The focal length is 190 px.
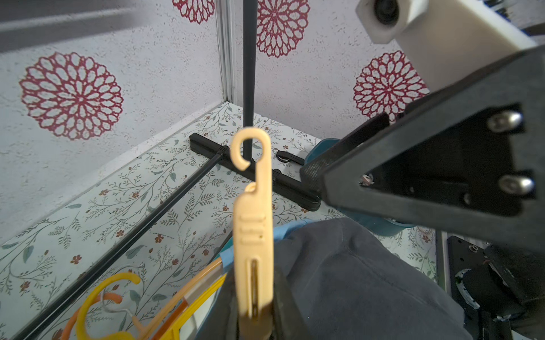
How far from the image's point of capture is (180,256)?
35.2cm

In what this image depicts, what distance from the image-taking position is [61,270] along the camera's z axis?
33.2 cm

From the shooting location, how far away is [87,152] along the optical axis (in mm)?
443

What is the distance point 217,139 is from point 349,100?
16.22 inches

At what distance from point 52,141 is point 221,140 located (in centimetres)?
36.0

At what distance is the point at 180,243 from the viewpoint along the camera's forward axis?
367 mm

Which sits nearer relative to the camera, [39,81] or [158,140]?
[39,81]

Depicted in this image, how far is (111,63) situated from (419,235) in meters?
0.746

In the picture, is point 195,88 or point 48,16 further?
point 195,88

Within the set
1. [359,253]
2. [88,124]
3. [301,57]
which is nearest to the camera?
[359,253]

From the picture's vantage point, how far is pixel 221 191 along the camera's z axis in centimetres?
45.2

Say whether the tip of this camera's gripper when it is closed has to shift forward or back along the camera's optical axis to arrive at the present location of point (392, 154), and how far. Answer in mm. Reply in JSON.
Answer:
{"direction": "back", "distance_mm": 20}

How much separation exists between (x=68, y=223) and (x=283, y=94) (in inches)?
25.94

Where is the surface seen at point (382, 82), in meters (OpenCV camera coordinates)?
(0.321, -0.211, 0.494)

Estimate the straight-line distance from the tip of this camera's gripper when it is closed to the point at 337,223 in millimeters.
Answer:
187

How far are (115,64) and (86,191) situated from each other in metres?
0.283

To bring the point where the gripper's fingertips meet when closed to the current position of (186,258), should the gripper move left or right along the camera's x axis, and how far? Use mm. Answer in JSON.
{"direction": "left", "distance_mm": 133}

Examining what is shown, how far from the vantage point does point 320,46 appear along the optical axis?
52.7 cm

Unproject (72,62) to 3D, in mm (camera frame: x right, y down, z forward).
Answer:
(-356, -191, 363)

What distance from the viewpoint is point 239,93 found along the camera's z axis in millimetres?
761

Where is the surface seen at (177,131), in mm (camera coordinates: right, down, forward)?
(-259, -110, 606)

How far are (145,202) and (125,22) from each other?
0.370m

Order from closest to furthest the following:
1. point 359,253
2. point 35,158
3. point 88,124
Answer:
1. point 359,253
2. point 35,158
3. point 88,124

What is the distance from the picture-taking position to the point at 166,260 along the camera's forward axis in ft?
1.135

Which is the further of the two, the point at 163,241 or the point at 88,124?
the point at 88,124

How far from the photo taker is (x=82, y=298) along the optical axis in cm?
30.1

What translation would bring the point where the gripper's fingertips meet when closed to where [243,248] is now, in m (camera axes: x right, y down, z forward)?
(-0.005, -0.026, -0.033)
